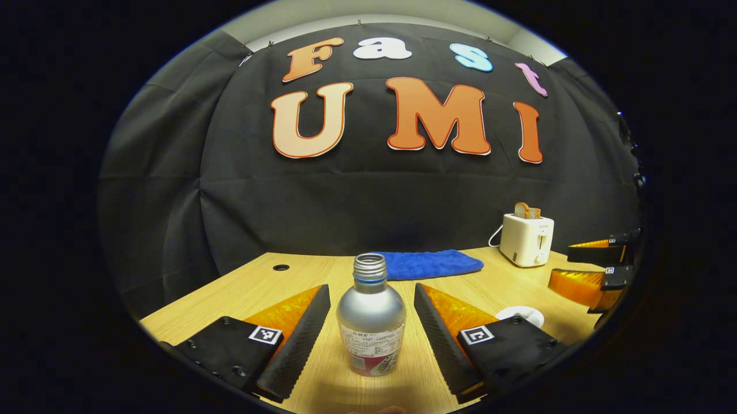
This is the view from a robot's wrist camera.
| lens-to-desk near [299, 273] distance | 49.6 cm |
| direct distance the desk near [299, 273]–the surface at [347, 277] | 14.8 cm |
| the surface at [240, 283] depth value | 38.5 cm |
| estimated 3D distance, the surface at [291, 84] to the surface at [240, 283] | 80.3 cm |
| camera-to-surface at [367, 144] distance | 53.7 cm |
